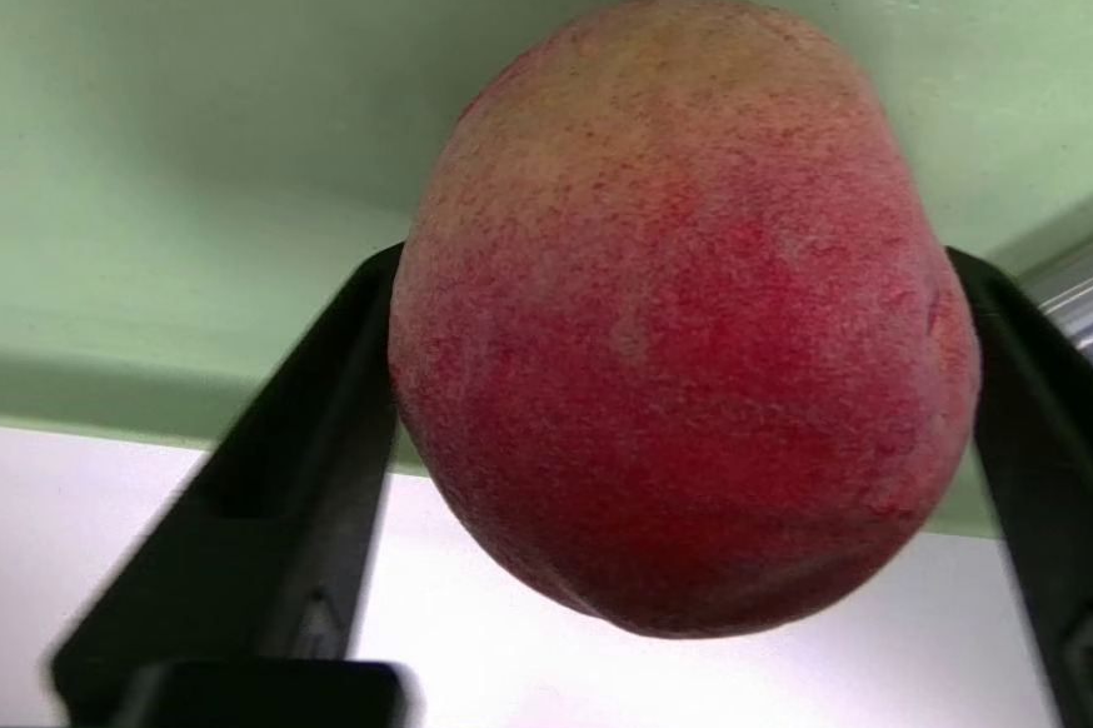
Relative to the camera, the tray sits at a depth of 125 millimeters.
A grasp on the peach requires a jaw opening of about 58 millimeters.
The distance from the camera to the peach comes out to 74 millimeters.
